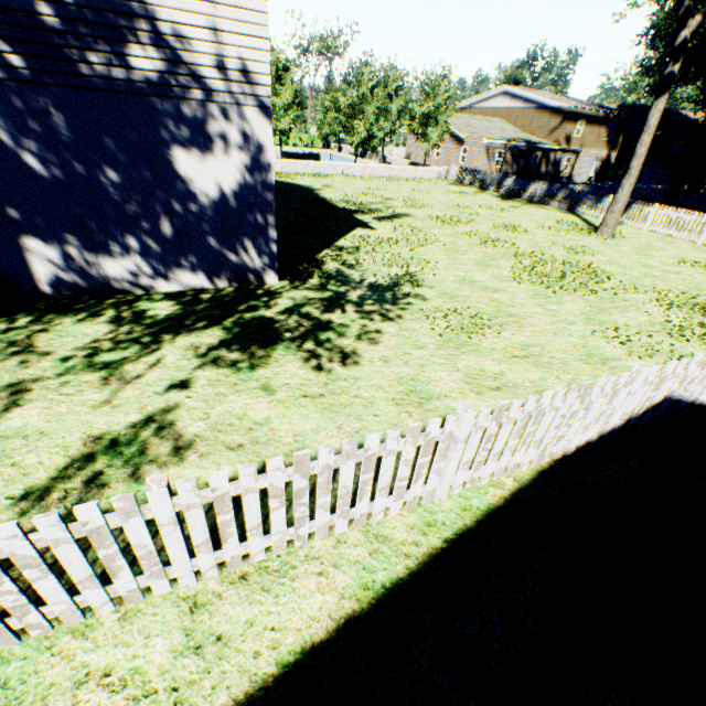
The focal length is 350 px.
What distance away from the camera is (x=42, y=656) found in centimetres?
251

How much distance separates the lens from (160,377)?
206 inches

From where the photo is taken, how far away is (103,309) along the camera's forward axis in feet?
22.4

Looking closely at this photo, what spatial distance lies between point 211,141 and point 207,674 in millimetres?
7706

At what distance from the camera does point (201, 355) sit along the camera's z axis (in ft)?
19.0

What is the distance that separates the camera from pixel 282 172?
27.2 m

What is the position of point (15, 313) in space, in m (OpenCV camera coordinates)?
(-6.14, -0.71, 6.43)

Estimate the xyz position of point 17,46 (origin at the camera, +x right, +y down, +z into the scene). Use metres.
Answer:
(-4.95, -4.51, 5.20)

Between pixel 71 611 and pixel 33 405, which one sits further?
pixel 33 405

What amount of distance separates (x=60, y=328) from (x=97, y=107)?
3.75 metres

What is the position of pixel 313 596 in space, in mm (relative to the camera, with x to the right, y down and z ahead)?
(-330, 2050, 2975)

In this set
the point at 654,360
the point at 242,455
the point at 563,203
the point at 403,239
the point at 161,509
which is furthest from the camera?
the point at 563,203

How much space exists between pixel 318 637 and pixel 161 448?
8.72 feet

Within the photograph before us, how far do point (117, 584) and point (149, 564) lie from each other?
0.87 feet

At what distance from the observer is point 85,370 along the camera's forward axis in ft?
17.2

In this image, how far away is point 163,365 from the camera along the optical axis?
5.48 meters

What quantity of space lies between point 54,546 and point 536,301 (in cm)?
973

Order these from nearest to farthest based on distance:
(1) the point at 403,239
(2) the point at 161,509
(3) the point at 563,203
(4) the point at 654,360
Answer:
(2) the point at 161,509
(4) the point at 654,360
(1) the point at 403,239
(3) the point at 563,203

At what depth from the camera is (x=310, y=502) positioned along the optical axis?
371 centimetres

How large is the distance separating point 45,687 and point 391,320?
21.4ft

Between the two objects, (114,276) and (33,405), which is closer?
(33,405)

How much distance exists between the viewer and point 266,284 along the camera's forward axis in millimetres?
8531

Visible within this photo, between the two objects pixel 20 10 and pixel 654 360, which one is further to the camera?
pixel 654 360
